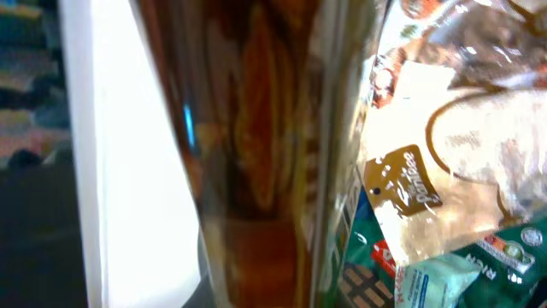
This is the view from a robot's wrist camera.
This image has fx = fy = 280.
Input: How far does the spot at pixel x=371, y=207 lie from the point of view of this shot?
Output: 0.319 metres from the camera.
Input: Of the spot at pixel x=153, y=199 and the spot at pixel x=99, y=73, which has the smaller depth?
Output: That would be the spot at pixel x=99, y=73.
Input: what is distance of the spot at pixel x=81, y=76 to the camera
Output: Close to 0.294 metres.
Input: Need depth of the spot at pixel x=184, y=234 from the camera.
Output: The camera is 0.525 metres from the spot at pixel x=184, y=234.
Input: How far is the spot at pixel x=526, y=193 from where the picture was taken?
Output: That's 0.221 metres.
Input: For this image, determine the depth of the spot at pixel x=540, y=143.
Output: Around 0.217 metres.
